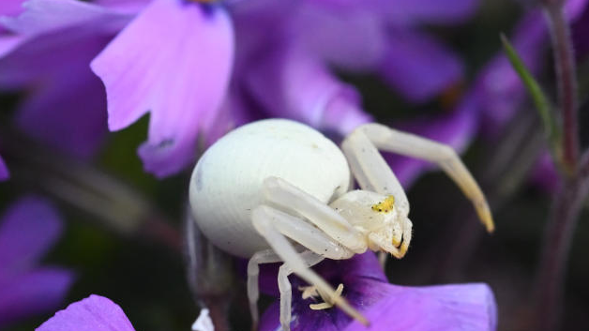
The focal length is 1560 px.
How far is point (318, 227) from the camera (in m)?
0.068
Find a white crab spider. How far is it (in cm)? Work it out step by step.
Location: (310, 200)
Opposite edges: (192, 211), (474, 183)
Span in pixels = √((474 − 192)² + (211 − 183)²) = 283 px
Actual span ≈ 1.2 cm
Distance from the camera = focal length × actual span / span in pixels = 1560 × 1.2 / 283 = 6.6 cm
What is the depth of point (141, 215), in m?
0.086
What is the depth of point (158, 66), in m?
0.071
